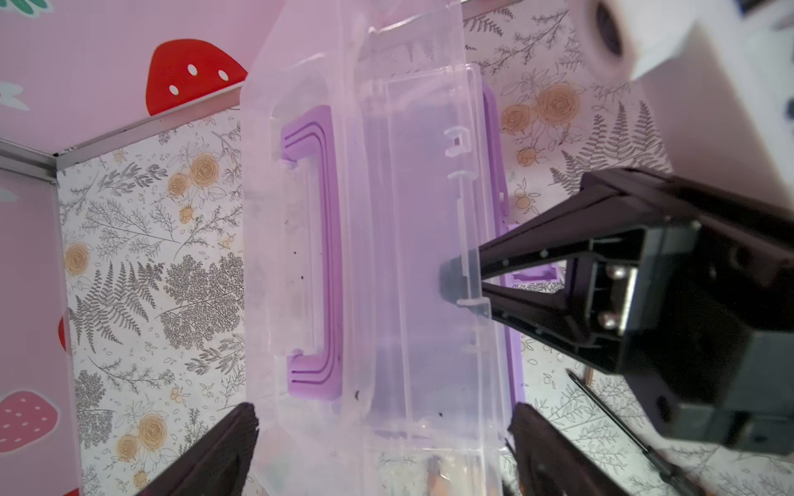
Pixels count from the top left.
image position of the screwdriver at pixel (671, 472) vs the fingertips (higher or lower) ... lower
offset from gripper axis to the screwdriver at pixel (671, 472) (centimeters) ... right by 24.5 / down by 16.8
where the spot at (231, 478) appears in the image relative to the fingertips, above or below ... below
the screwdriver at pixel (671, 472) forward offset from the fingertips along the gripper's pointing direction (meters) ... 0.071
